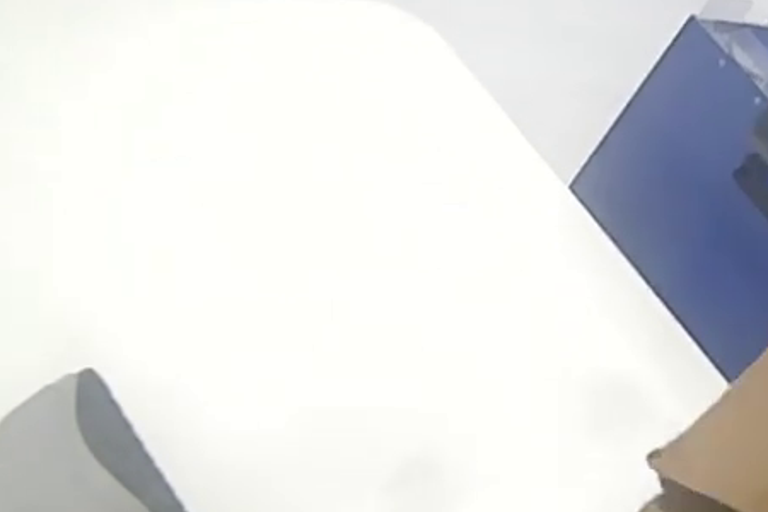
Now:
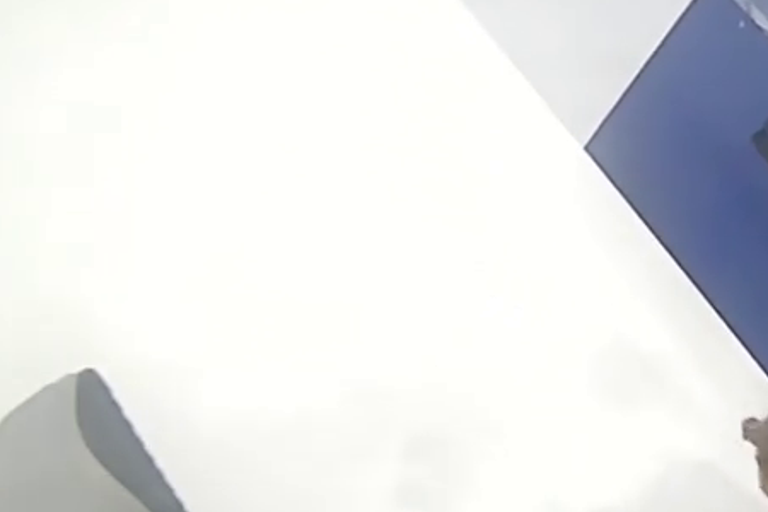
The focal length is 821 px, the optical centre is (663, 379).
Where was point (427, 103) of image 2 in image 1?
[409, 145]
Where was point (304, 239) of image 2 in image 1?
[280, 283]
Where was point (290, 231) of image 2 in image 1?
[267, 275]
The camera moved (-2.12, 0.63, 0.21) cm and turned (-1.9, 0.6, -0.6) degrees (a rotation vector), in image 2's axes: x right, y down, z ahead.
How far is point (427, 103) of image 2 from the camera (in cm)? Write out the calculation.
Same point in image 1: (409, 145)
Lens distortion: small
Without the rotation = (409, 145) rotated by (1.9, -0.6, 0.6) degrees = (400, 112)
Disparity in x = 400 - 427 = -27 px
Pixels from centre = 400 - 663 = -263 px
Depth = (focal length · move right - pixels from centre · move ahead) / disparity = (821 · (-2.12) - (-263) · 0.21) / (-27) = (-1740.52 - (-55.23)) / (-27) = -1685.29 / (-27) = 62.4 cm
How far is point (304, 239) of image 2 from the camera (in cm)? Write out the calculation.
Same point in image 1: (280, 283)
Lens distortion: small
Without the rotation = (280, 283) rotated by (1.9, -0.6, 0.6) degrees = (269, 251)
Disparity in x = 269 - 304 = -35 px
Pixels from centre = 269 - 663 = -394 px
Depth = (focal length · move right - pixels from centre · move ahead) / disparity = (821 · (-2.12) - (-394) · 0.21) / (-35) = (-1740.52 - (-82.74)) / (-35) = -1657.78 / (-35) = 47.4 cm
